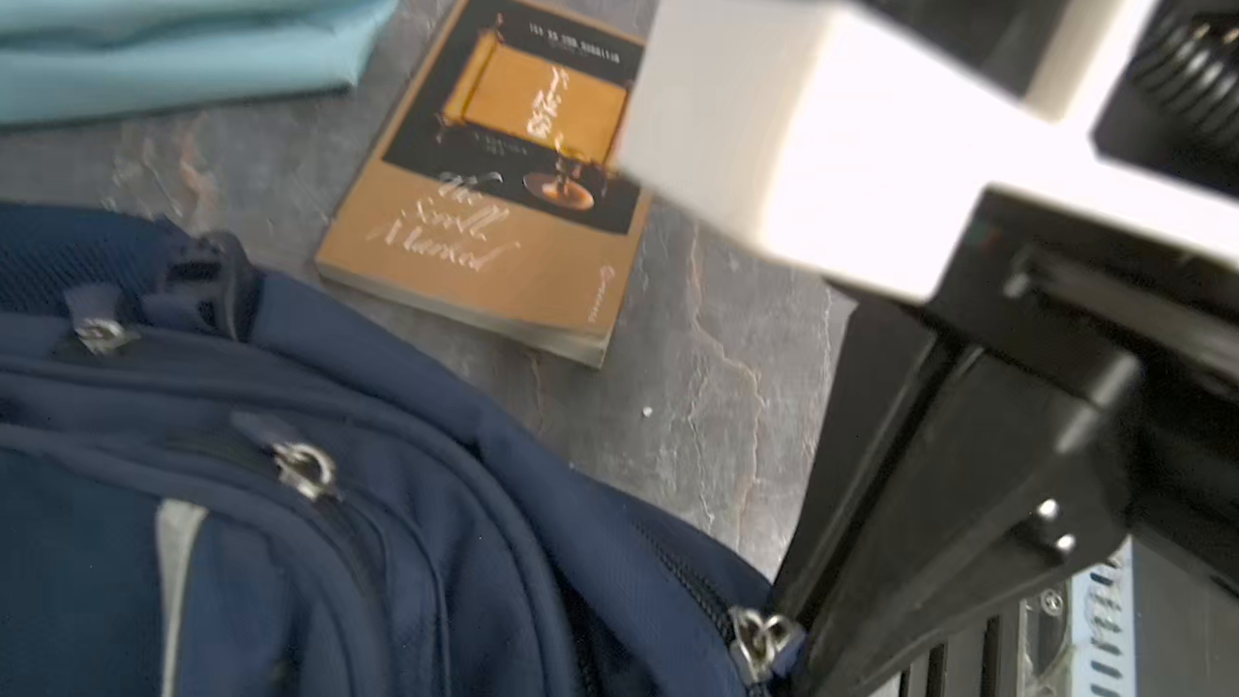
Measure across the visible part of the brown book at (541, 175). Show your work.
True span ≈ 14.7 cm
Opposite edges: (387, 125), (647, 210)
Span in the image = √((647 - 387)² + (210 - 125)²) = 274 px
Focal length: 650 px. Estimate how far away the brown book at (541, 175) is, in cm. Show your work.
Depth = focal length × true span / span in the image = 650 × 14.7 / 274 = 34.9 cm
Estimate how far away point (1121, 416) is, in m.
0.102
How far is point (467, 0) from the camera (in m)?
0.399
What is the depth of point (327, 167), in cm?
34.7
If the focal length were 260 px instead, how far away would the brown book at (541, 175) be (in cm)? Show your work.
Depth = focal length × true span / span in the image = 260 × 14.7 / 274 = 13.9 cm
